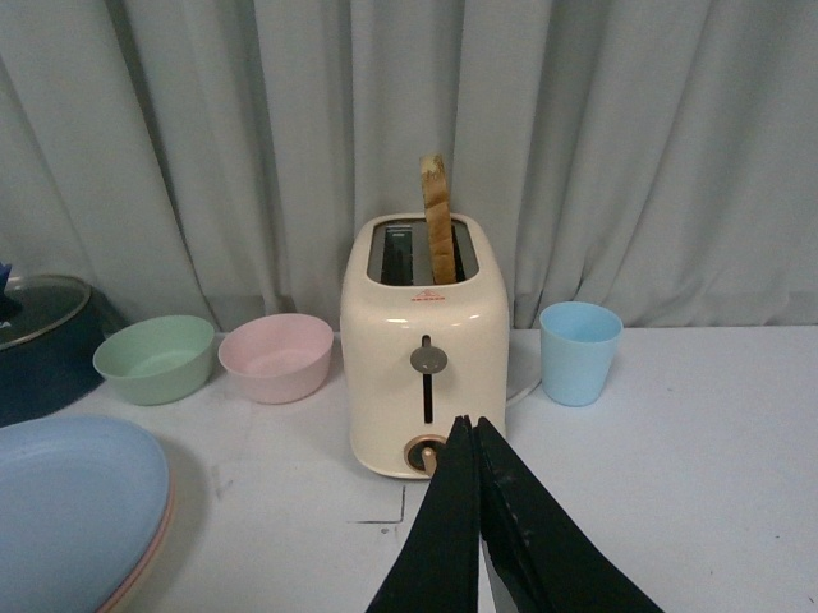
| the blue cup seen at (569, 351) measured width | 3 in |
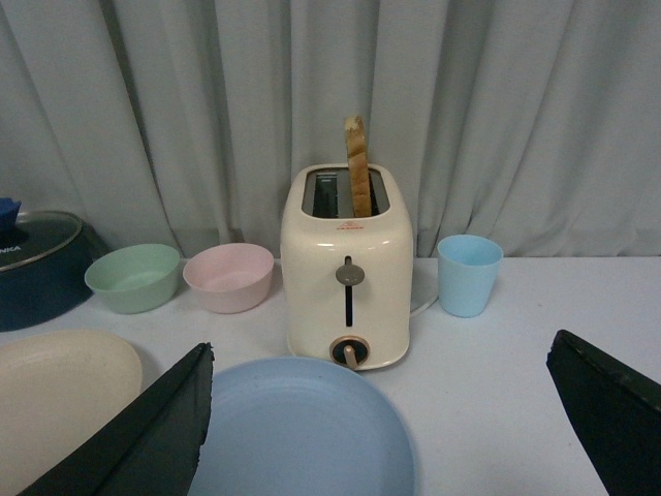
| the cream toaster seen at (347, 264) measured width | 5 in |
